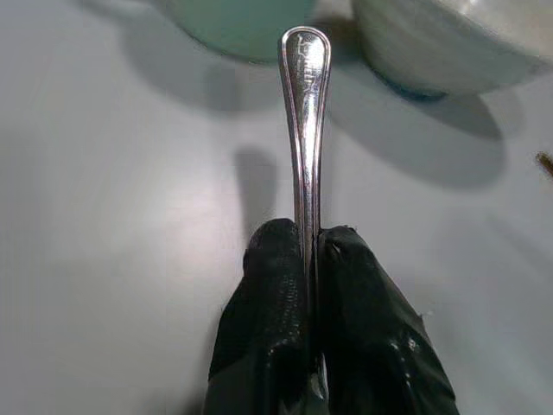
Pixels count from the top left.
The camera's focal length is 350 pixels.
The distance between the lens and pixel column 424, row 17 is 15.9 cm.
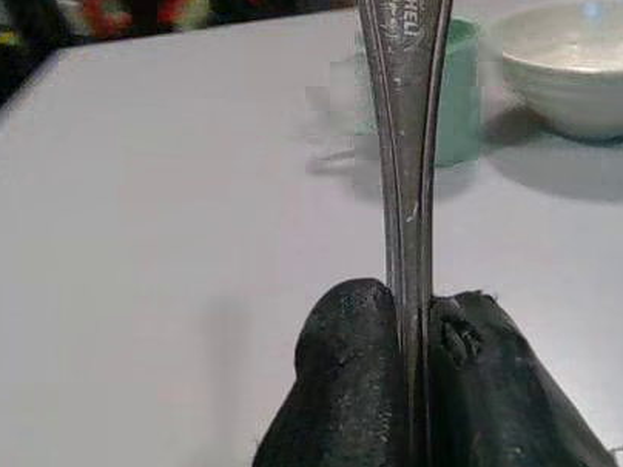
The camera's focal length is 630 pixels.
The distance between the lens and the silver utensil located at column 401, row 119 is 10.3 cm.
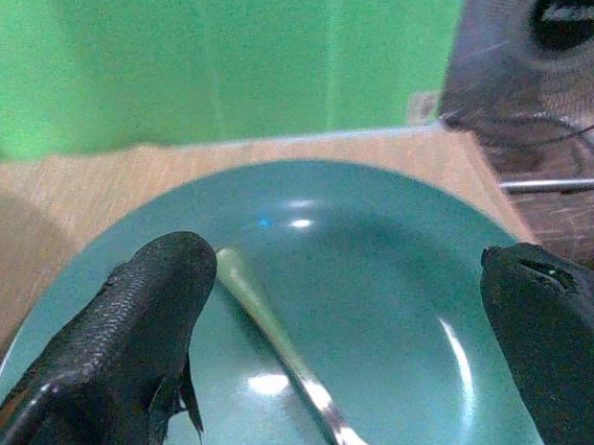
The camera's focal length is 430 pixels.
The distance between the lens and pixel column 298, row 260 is 23.7 cm.
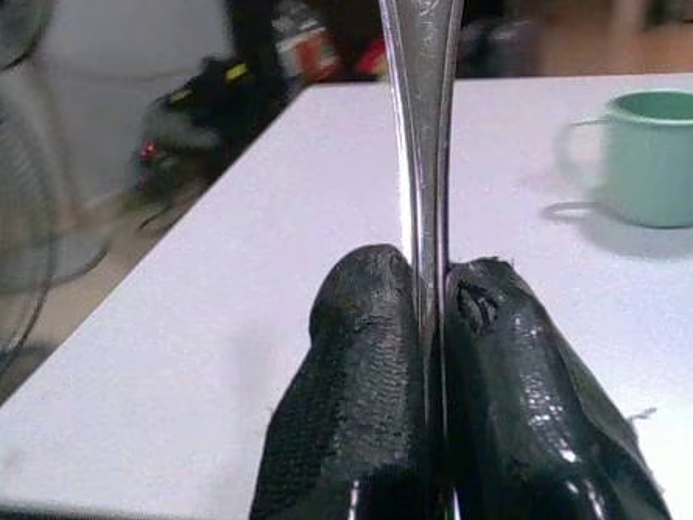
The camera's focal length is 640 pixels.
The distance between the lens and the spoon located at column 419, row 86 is 10.3 cm.
